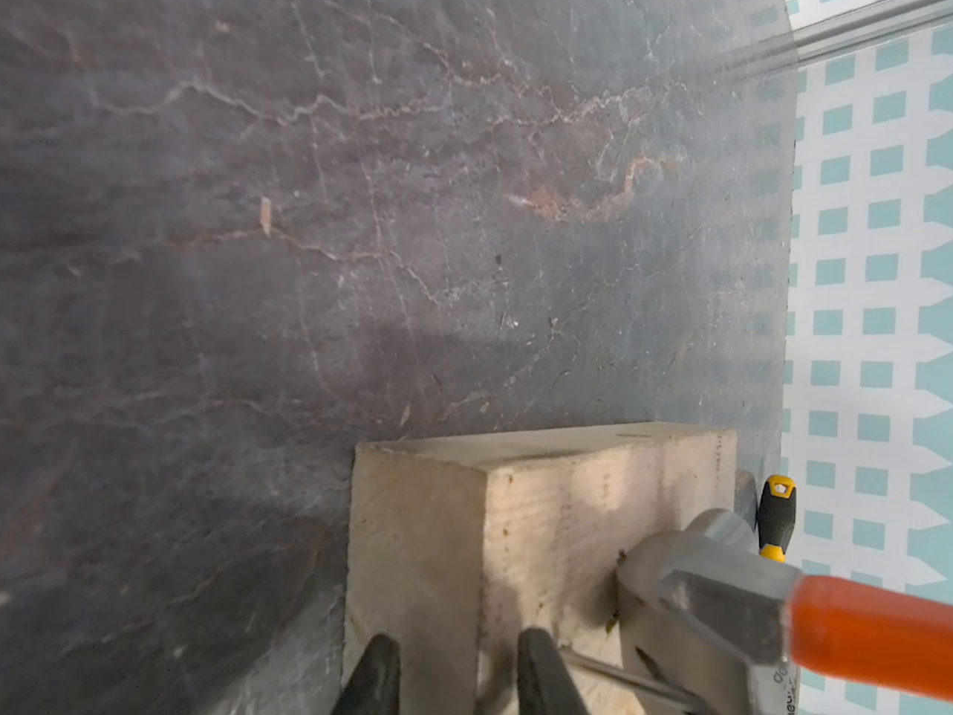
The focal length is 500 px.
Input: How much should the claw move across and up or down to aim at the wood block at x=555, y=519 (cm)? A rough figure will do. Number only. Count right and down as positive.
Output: 2, -2
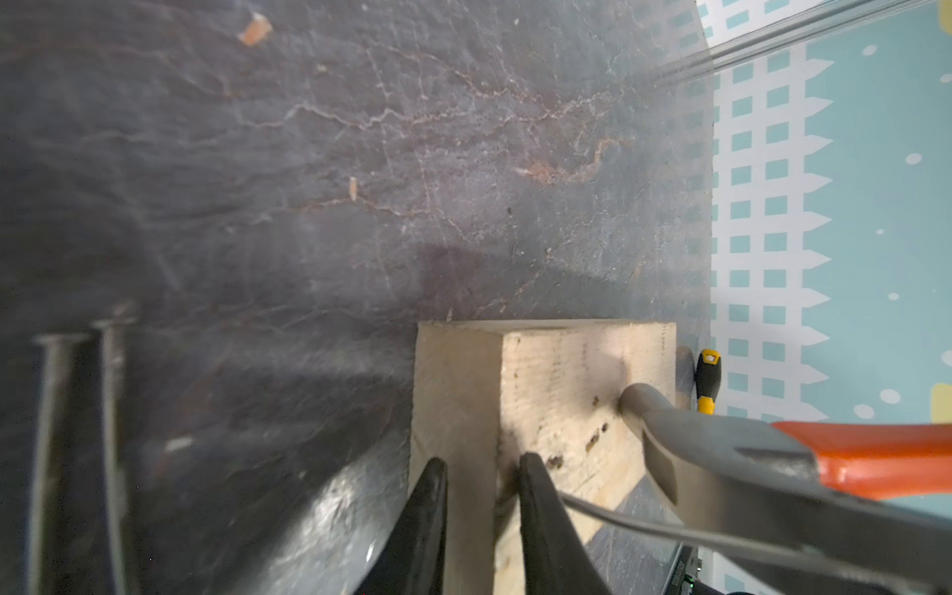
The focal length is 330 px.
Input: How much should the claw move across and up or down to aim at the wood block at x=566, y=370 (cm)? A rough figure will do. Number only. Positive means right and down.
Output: 3, -1
